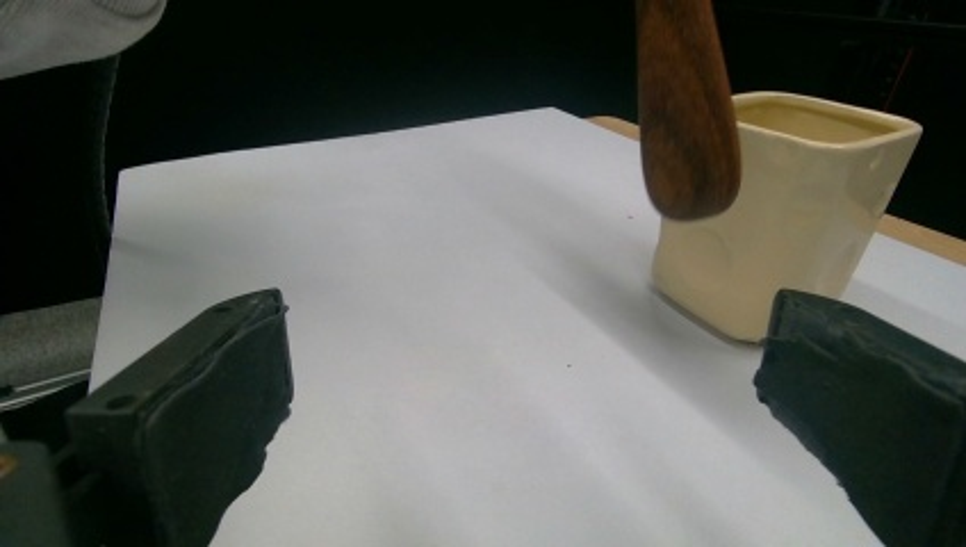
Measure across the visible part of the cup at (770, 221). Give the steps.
Physical size ≈ 13.3 cm
Endpoints: (716, 330), (830, 101)
Size in pixels = √((830 − 716)² + (330 − 101)²) = 256 px
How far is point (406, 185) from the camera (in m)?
0.44
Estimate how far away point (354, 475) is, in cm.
19.3
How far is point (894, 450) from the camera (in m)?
0.07
